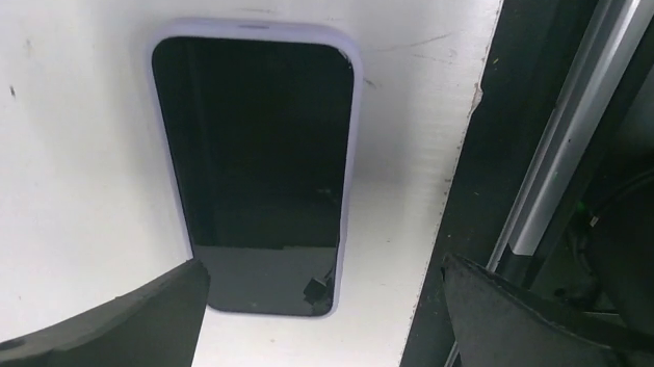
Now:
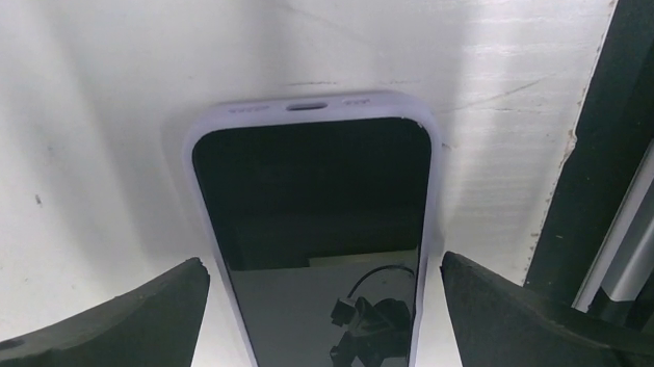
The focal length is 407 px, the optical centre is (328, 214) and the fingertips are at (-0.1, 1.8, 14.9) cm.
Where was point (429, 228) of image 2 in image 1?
[351, 159]
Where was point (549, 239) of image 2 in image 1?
[461, 187]
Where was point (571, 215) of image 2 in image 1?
[480, 166]
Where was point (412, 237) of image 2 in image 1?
[337, 165]
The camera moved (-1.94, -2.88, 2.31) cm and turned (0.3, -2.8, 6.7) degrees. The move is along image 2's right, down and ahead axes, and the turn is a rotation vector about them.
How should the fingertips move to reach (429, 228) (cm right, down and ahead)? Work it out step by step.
Same point in image 1: (351, 159)
Lens distortion: small
Without the rotation = (351, 159) rotated by (-0.3, 2.8, -6.7) degrees = (364, 157)
Disparity in y = 157 - 228 = -71 px
Pixels from centre = 157 - 214 = -57 px
Depth = (focal length * move down - pixels from centre * move ahead) / disparity = (407 * (-2.88) - (-57) * 2.31) / (-71) = (-1172.16 - (-131.67)) / (-71) = -1040.49 / (-71) = 14.7 cm
Right of the camera = (x - centre x) * depth / focal length = (429 - 328) * 14.7 / 407 = 3.6 cm
Down from the camera = (y - centre y) * depth / focal length = (228 - 214) * 14.7 / 407 = 0.5 cm
Offset = (right, down, depth) - fingertips = (3.6, 0.5, 14.7) - (-0.1, 1.8, 14.9) = (3.7, -1.3, -0.2) cm
Between the fingers? maybe
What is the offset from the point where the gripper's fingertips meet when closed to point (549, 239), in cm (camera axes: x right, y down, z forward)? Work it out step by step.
Same point in image 1: (461, 187)
Lens distortion: small
Without the rotation = (461, 187) rotated by (-0.3, 2.8, -6.7) degrees = (479, 172)
Disparity in x = 479 - 549 = -70 px
Pixels from centre = 479 - 328 = 151 px
Depth = (focal length * move right - pixels from centre * move ahead) / disparity = (407 * (-1.94) - 151 * 2.31) / (-70) = (-789.58 - 348.81) / (-70) = -1138.39 / (-70) = 16.3 cm
Right of the camera = (x - centre x) * depth / focal length = (549 - 328) * 16.3 / 407 = 8.9 cm
Down from the camera = (y - centre y) * depth / focal length = (239 - 214) * 16.3 / 407 = 1.0 cm
Offset = (right, down, depth) - fingertips = (8.9, 1.0, 16.3) - (-0.1, 1.8, 14.9) = (9.0, -0.8, 1.4) cm
Between the fingers? no
